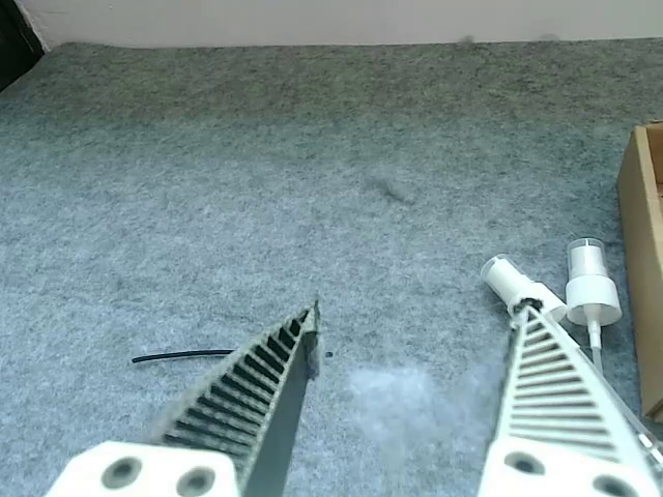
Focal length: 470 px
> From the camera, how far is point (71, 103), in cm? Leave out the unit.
43.6
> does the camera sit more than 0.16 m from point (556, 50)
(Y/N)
Y
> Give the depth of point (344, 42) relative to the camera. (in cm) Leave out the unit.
42.9
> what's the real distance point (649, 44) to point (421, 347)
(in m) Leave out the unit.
0.317
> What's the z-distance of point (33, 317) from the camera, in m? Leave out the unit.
0.286
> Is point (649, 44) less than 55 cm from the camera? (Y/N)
Y
